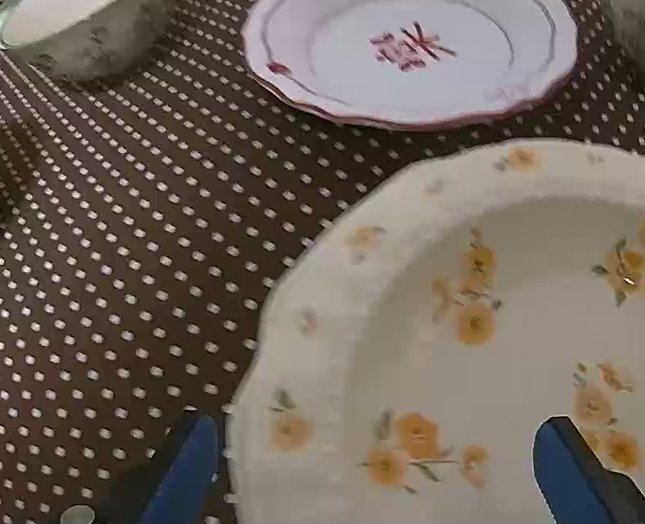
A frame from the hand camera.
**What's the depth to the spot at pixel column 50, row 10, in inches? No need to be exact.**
About 11 in

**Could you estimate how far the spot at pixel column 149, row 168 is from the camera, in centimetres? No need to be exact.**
About 24 cm

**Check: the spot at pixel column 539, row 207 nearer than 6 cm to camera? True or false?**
False

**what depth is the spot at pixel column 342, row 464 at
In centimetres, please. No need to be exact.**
About 12 cm

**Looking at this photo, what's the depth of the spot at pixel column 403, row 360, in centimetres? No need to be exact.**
About 15 cm

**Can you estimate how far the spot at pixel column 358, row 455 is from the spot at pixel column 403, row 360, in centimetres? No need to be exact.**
About 3 cm

